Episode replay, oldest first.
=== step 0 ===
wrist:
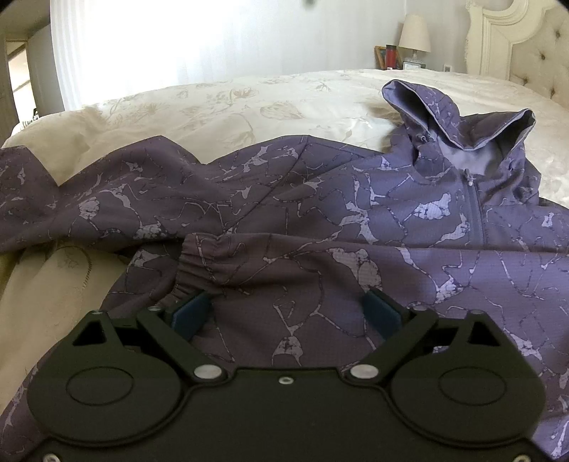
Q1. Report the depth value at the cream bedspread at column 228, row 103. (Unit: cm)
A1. 43.6 centimeters.

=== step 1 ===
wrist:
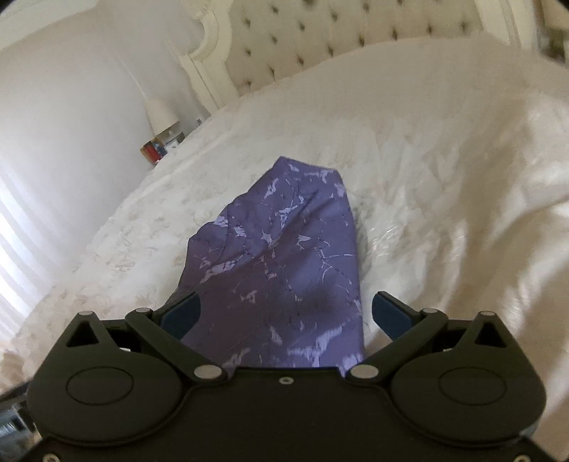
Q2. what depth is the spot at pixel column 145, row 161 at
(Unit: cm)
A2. 169.3 centimeters.

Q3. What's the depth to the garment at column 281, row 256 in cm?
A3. 25.2 centimeters.

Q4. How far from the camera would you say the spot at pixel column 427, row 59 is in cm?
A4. 65.8 centimeters.

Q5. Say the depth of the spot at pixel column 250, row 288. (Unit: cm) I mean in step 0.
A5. 14.6 centimeters.

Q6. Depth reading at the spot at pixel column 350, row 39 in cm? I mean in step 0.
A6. 120.5 centimeters.

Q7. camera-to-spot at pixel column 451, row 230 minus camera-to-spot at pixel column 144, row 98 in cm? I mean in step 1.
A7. -136.8 centimeters.

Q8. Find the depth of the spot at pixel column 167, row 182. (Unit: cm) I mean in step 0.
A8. 21.7 centimeters.

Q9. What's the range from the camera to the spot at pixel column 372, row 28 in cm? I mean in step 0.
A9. 118.5 centimeters.

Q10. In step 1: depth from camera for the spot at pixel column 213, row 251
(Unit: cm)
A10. 30.7 centimeters.

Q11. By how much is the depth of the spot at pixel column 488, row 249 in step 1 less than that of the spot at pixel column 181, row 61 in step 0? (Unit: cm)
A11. 81.9 centimeters.

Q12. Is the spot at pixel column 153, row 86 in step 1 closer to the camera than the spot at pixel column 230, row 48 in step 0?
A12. Nope.

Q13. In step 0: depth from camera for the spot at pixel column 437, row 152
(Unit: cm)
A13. 23.7 centimeters.

